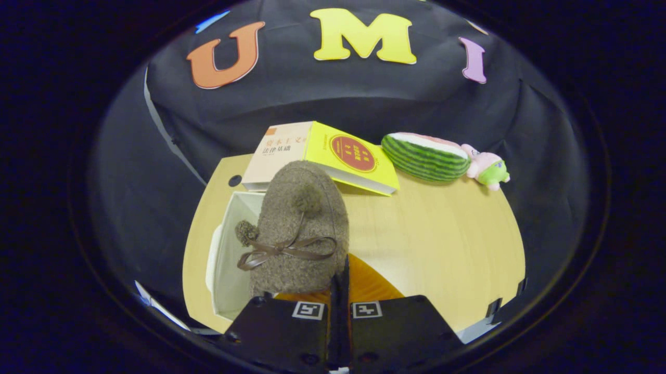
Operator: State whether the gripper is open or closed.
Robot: The gripper looks closed or nearly closed, with its two jaws close together.
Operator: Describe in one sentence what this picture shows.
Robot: A wide-angle view from a gripper shows a fuzzy brown-grey shoe near a white box on a wooden table, with a yellow and white book, a watermelon-shaped plush and colourful letters on a dark cloth behind.
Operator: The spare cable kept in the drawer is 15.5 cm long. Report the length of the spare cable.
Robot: 15.5 cm
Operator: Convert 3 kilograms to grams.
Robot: 3 kilograms is 3000 grams.
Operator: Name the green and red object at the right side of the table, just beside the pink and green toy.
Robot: It is a plush shaped like a slice of watermelon.
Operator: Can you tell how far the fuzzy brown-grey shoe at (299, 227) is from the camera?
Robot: From the lens, the fuzzy brown-grey shoe at (299, 227) is about 10.4 centimeters away.
